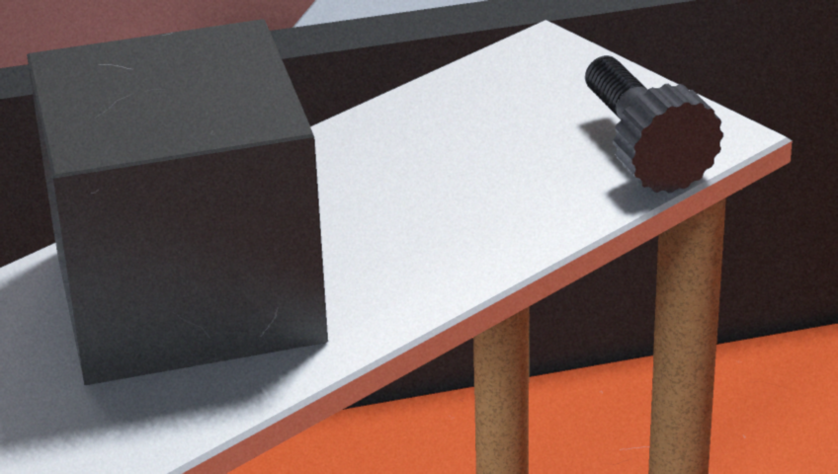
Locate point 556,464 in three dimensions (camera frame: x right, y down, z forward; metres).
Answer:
(0.047, 0.078, 0.713)

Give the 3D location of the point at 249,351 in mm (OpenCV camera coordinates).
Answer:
(-36, 24, 435)

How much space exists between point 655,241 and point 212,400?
34.0cm

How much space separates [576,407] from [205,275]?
33.6 cm

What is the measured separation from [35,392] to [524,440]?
210 millimetres

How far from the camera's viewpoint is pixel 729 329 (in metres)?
0.770

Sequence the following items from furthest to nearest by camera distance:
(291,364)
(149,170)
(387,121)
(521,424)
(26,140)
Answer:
(26,140) → (521,424) → (387,121) → (291,364) → (149,170)

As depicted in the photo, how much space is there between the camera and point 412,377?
2.449 feet

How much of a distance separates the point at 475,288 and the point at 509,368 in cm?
13.5

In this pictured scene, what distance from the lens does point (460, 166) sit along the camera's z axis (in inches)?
19.58

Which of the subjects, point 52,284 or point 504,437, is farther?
point 504,437

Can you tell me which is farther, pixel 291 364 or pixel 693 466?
pixel 693 466

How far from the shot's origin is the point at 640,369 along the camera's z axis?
75.6 cm

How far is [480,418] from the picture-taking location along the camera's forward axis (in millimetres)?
600

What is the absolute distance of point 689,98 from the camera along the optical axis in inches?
18.75

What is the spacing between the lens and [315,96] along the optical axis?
674 millimetres

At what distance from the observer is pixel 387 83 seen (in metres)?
0.677
